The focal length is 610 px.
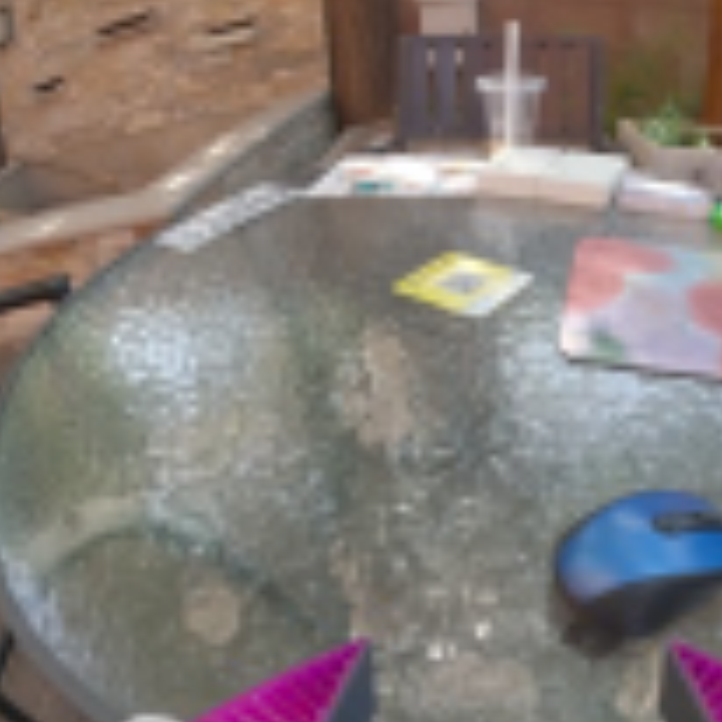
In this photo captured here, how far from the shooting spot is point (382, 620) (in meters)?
0.252

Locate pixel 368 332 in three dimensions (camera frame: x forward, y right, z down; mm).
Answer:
(451, 4, -21)

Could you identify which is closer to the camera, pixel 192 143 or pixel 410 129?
pixel 410 129

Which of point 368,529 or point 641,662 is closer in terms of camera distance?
point 641,662

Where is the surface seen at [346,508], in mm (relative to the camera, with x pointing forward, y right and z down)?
(312, -9, 75)

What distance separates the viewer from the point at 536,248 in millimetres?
533

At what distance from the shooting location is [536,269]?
1.634ft

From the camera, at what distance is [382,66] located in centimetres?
315.3

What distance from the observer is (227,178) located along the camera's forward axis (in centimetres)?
213.6

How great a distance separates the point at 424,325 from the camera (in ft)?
1.467

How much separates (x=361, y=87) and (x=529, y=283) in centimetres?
299.4

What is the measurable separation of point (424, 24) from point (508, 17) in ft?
1.585

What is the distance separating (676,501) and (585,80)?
1.261m

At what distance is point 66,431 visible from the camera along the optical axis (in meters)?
0.417

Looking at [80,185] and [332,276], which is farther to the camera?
[80,185]

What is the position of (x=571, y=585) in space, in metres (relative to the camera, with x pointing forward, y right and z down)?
(0.229, 0.084, 0.092)

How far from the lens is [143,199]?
6.264ft

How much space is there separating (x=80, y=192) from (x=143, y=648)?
14.017 feet

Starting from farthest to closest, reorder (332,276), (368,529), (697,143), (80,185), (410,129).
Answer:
(80,185), (697,143), (410,129), (332,276), (368,529)

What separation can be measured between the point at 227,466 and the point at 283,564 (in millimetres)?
86

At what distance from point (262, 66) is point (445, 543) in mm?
3493

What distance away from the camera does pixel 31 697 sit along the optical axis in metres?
1.030

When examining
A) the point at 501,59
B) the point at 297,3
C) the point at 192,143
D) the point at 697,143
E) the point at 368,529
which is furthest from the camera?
the point at 192,143
